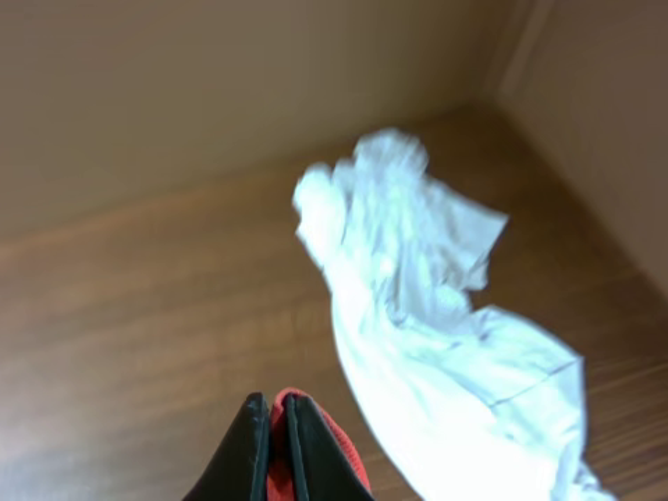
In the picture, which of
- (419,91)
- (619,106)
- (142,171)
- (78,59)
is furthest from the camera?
(419,91)

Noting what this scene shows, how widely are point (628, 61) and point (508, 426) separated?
1.611 ft

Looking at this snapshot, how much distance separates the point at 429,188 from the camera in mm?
753

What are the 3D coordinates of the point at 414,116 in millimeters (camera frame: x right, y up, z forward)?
(143, 245, 840)

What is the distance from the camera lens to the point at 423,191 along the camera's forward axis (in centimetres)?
74.8

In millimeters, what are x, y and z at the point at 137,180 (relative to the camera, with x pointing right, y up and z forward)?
(-335, 120, 736)

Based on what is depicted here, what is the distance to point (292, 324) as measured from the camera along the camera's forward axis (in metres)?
0.64

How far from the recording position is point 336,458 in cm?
6.5

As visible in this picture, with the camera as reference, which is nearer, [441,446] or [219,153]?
[441,446]

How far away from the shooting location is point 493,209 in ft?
2.40

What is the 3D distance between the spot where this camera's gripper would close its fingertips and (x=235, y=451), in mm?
29

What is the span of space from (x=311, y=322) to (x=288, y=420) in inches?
22.15

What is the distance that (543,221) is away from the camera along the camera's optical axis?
715mm

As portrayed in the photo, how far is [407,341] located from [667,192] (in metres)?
0.38

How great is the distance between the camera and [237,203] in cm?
75.8

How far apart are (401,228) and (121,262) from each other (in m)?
0.45

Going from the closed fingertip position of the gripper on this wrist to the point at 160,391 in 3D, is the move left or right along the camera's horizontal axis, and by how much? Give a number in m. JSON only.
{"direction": "left", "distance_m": 0.223}

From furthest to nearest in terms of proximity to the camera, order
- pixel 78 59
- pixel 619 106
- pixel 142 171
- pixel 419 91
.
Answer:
pixel 419 91
pixel 142 171
pixel 619 106
pixel 78 59

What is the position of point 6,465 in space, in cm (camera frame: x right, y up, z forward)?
(-42.2, -27.8, 53.7)

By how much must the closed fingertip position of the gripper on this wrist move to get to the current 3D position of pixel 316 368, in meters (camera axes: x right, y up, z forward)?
(-0.014, -0.122, 0.506)

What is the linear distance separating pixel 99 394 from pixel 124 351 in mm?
65

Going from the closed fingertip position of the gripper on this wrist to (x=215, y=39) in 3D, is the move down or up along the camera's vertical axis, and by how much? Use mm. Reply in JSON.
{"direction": "up", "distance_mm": 316}

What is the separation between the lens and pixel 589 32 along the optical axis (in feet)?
2.18

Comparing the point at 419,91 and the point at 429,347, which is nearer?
the point at 429,347

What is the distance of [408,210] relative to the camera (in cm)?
72.3

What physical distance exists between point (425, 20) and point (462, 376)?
508 mm

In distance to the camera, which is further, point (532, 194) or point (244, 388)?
point (532, 194)
